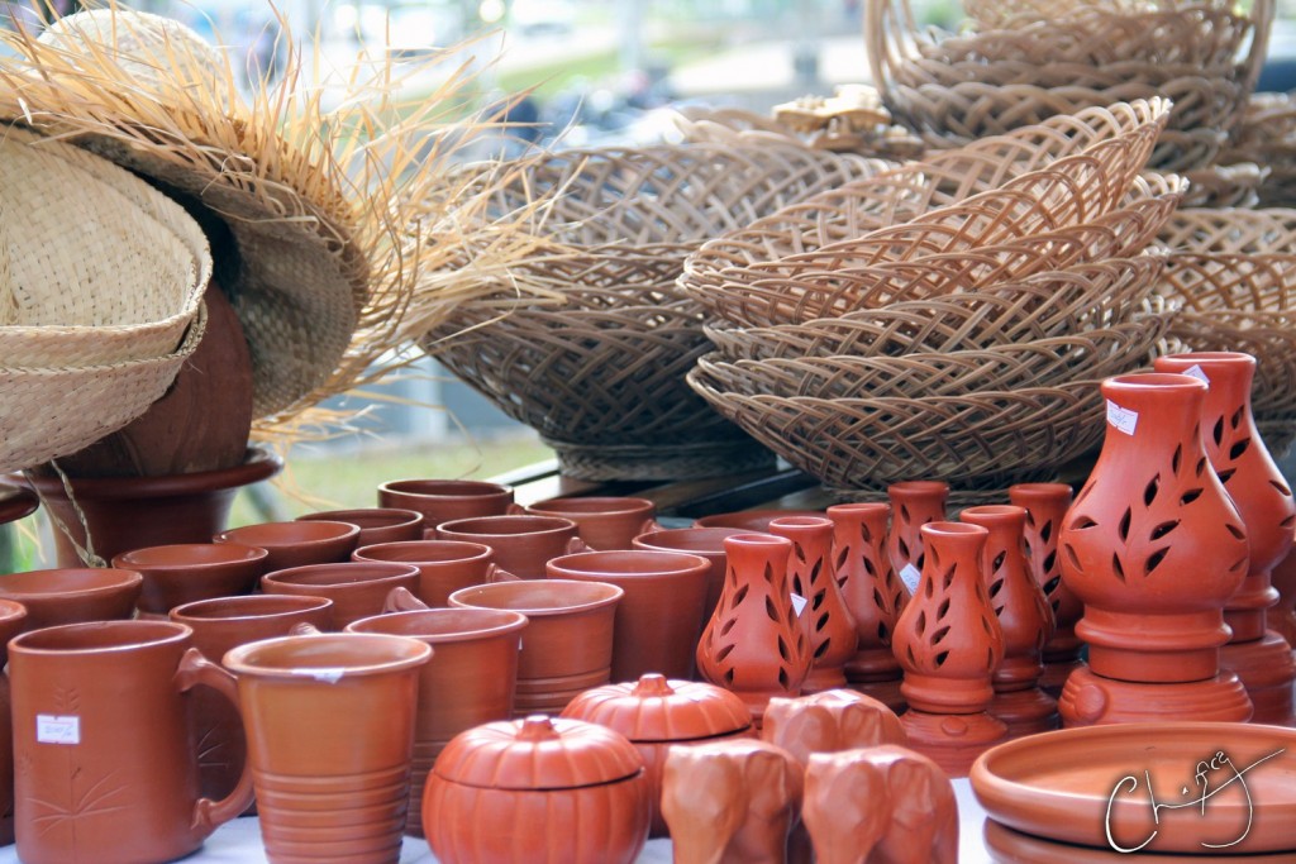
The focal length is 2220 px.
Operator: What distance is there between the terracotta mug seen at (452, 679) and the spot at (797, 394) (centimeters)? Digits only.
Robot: 49.1
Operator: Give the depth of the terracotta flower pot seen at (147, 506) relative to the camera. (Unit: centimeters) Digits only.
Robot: 161.0
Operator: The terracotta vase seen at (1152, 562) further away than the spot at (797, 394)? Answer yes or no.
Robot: no
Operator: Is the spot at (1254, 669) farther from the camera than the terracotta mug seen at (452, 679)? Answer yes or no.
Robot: yes
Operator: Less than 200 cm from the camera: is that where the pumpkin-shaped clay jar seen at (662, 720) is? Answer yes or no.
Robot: yes
